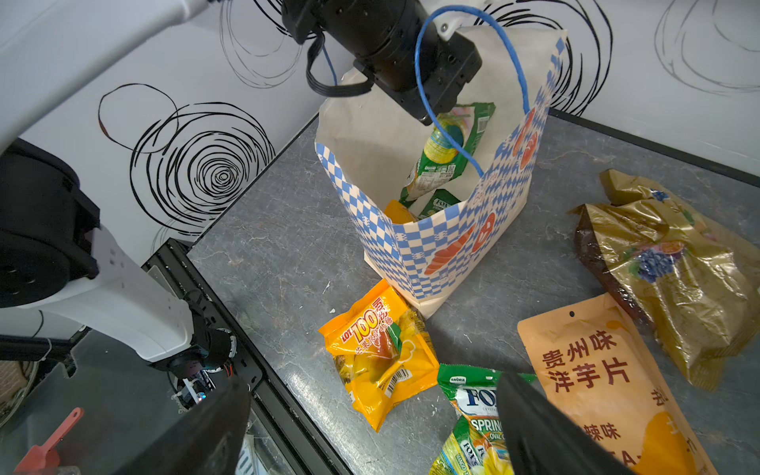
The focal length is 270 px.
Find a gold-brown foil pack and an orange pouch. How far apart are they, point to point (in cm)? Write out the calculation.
Gold-brown foil pack: at (674, 266), depth: about 34.8 cm
Orange pouch: at (378, 345), depth: about 37.9 cm
Difference across the image: about 40.2 cm
Depth difference = 37.9 - 34.8 = 3.1 cm
Distance = sqrt(difference across the image^2 + depth difference^2) = sqrt(40.2^2 + 3.1^2) = 40.3 cm
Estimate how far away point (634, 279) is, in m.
0.364
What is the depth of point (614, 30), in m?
0.441
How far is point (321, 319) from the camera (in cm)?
48.1
